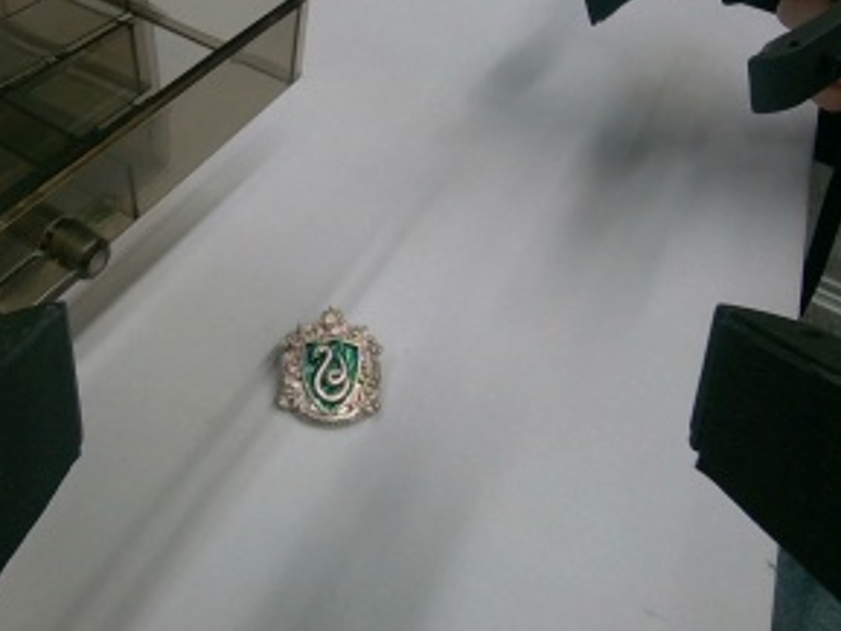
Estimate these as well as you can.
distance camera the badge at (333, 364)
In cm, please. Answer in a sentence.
The estimated depth of the badge at (333, 364) from the camera is 20.9cm.
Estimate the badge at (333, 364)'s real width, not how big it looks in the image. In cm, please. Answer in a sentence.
Edge to edge, the badge at (333, 364) spans 3.3cm.
